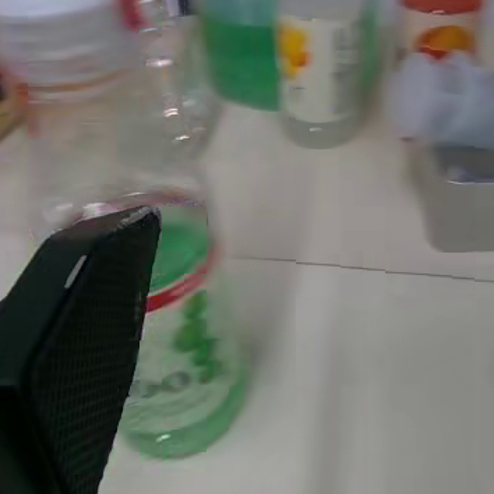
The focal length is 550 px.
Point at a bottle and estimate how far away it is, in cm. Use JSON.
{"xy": [321, 34], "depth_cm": 37.2}
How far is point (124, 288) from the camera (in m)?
0.083
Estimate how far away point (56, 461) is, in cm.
6.2
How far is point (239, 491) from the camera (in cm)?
21.9
